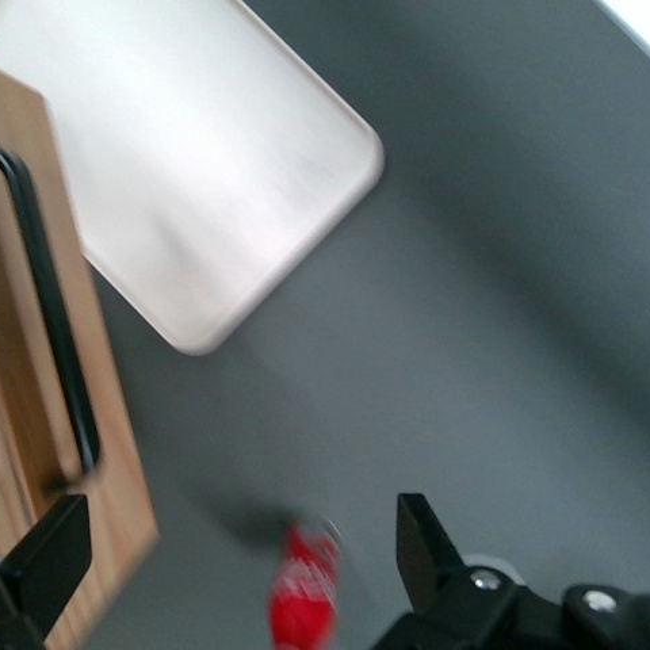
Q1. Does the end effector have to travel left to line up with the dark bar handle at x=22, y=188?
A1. Yes

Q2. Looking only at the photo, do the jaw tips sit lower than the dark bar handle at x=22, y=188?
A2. Yes.

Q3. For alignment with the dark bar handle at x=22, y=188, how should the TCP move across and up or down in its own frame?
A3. Shift 102 mm to the left and 104 mm up.

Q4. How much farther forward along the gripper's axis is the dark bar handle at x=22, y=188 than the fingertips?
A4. The dark bar handle at x=22, y=188 is 90 mm ahead.

